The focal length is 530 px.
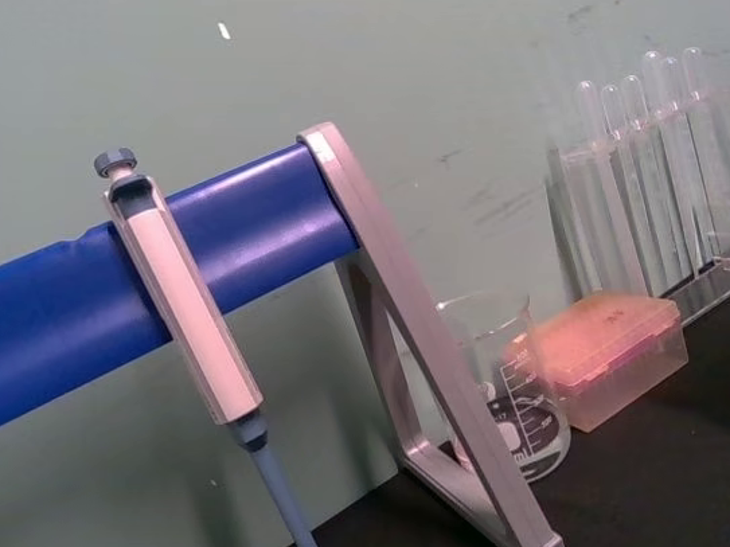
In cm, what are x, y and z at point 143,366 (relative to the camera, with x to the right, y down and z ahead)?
(-16.9, 7.1, 40.3)

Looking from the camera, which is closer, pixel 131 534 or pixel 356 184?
pixel 356 184

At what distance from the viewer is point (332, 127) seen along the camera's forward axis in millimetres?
299

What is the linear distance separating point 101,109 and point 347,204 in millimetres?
223

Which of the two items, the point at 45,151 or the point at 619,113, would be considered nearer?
the point at 45,151

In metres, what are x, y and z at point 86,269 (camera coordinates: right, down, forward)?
(-0.136, -0.002, 0.258)

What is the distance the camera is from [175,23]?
0.399 m

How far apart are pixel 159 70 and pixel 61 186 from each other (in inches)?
4.40

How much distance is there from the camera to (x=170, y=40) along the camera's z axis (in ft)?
1.307

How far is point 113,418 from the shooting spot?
40.0 cm

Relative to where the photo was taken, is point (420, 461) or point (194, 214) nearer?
point (194, 214)

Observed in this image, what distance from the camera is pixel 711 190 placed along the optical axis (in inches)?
21.89

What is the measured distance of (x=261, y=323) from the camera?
0.431 metres

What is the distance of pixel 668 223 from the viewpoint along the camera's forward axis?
54.0 cm

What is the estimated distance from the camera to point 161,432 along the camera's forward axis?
1.349 feet

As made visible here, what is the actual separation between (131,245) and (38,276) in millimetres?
48

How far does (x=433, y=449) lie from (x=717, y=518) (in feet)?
0.687

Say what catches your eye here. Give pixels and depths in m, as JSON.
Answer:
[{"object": "pipette", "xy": [183, 304], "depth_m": 0.247}]
